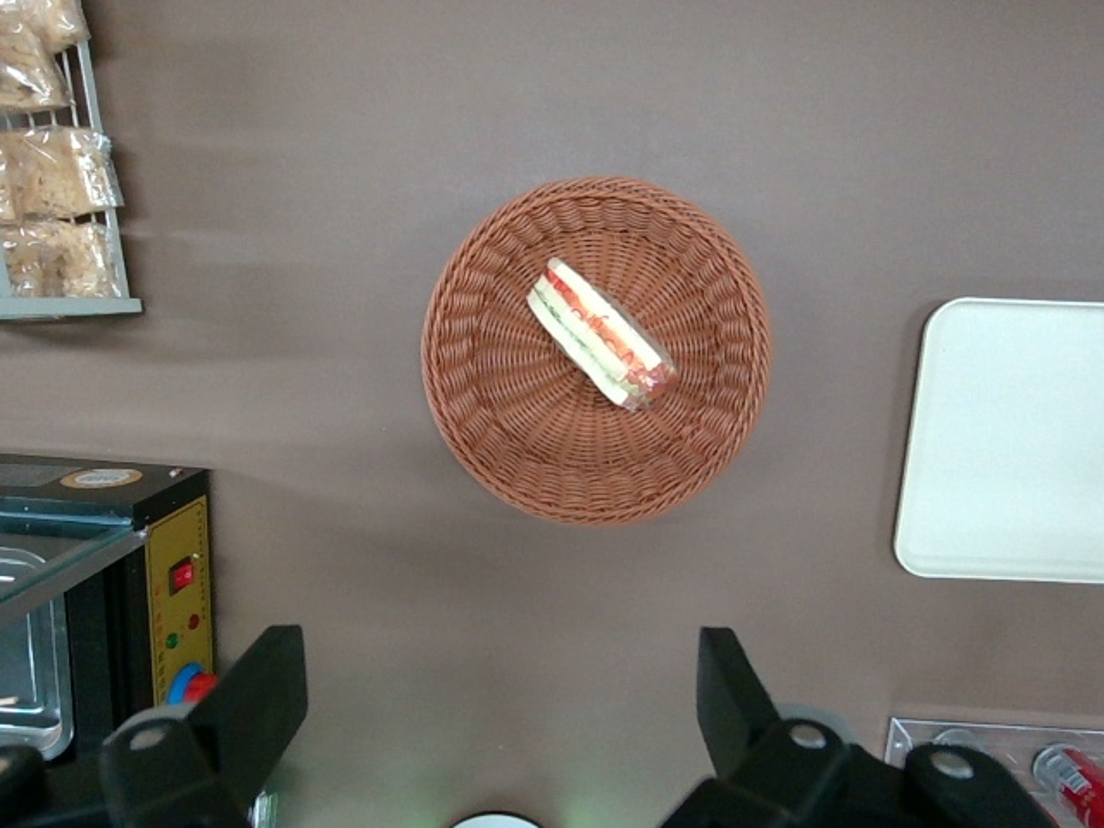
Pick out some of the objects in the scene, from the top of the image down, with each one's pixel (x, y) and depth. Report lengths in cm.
1. gray wire rack: [75, 62], 57.1 cm
2. bagged bread: [56, 171], 55.7 cm
3. bagged bread: [42, 257], 57.0 cm
4. wrapped sandwich: [621, 359], 49.8 cm
5. brown wicker basket: [528, 425], 62.1 cm
6. white tray: [1004, 473], 62.8 cm
7. black toaster oven: [106, 577], 52.1 cm

